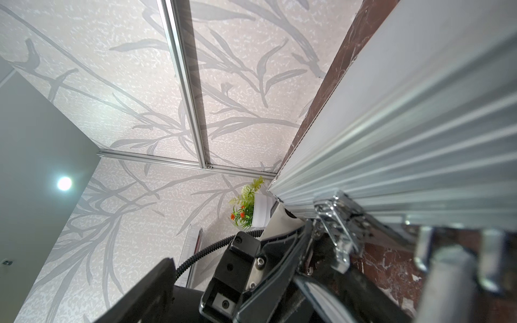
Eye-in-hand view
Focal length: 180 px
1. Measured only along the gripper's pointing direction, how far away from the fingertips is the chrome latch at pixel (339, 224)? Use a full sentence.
The fingertips would draw even with the chrome latch at pixel (339, 224) after a forward move of 0.007 metres.
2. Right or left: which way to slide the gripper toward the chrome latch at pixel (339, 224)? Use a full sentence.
Relative to my fingers, the chrome latch at pixel (339, 224) is on my right.
